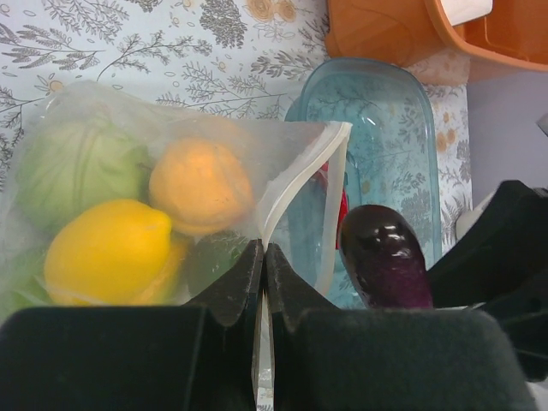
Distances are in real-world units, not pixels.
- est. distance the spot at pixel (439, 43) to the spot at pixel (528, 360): 32 cm.
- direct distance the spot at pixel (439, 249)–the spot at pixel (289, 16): 48 cm.
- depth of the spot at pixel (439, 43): 36 cm.
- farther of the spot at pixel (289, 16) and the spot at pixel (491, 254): The spot at pixel (289, 16).
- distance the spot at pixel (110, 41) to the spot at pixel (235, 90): 14 cm.
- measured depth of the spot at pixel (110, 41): 32 cm.
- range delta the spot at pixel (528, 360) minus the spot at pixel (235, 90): -19 cm.
